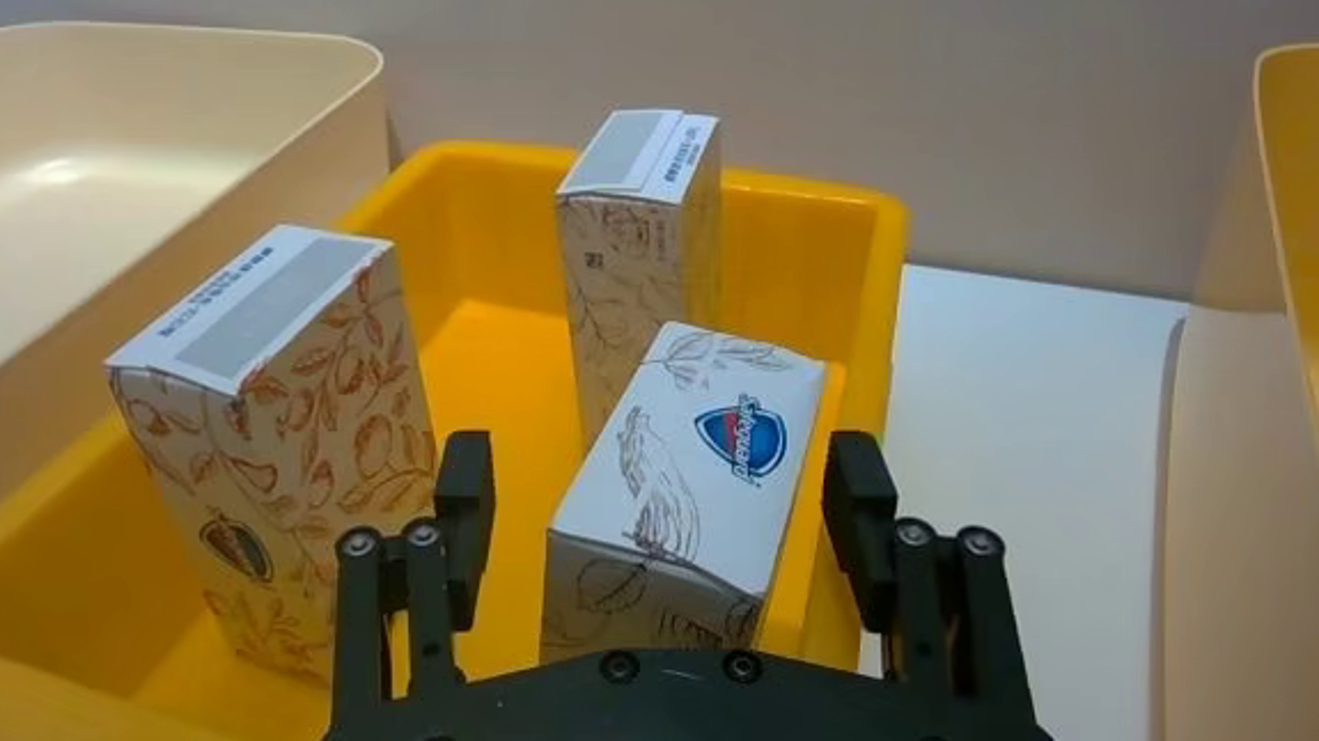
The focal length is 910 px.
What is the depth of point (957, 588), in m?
0.141
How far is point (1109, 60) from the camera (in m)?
0.339
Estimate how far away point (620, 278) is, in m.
0.249
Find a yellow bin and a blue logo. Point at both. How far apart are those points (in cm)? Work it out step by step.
Yellow bin: at (56, 641), depth ≈ 19.9 cm
Blue logo: at (744, 434), depth ≈ 15.7 cm
Offset in the image plane ≈ 15.6 cm
Depth offset = 19.9 - 15.7 = 4.2 cm
Distance = sqrt(offset in the image plane^2 + depth offset^2) = sqrt(15.6^2 + 4.2^2) = 16.2 cm
